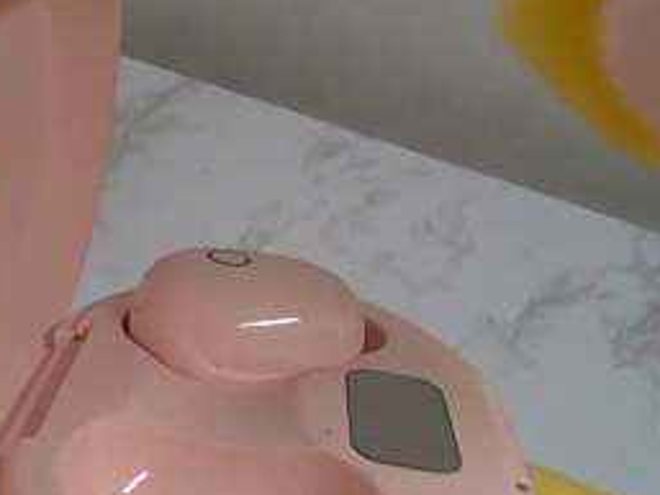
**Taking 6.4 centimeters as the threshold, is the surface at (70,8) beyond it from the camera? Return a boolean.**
True

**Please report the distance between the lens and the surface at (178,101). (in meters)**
0.717 meters

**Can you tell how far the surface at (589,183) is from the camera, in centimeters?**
76.2 centimeters

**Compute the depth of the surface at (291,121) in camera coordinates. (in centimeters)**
71.7 centimeters

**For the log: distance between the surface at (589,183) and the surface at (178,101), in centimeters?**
30.9 centimeters

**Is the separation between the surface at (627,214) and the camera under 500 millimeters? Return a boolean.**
False

